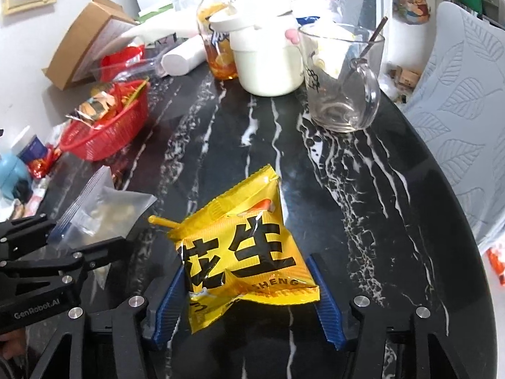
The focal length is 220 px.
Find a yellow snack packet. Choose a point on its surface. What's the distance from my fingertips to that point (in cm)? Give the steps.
Where the fingertips would meet: pixel (251, 259), depth ≈ 12.9 cm
Yellow snack packet: pixel (236, 248), depth ≈ 10.2 cm
Ahead = object depth − fingertip depth = 10.2 − 12.9 = -2.7 cm
Right of the fingertips ≈ -0.7 cm
Down from the fingertips ≈ -1.3 cm
Straight-line distance = √(ahead² + right² + down²) = √((-2.7)² + (-0.7)² + (-1.3)²) = 3.1 cm
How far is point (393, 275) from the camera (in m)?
0.131
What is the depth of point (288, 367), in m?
0.111
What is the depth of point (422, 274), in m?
0.124
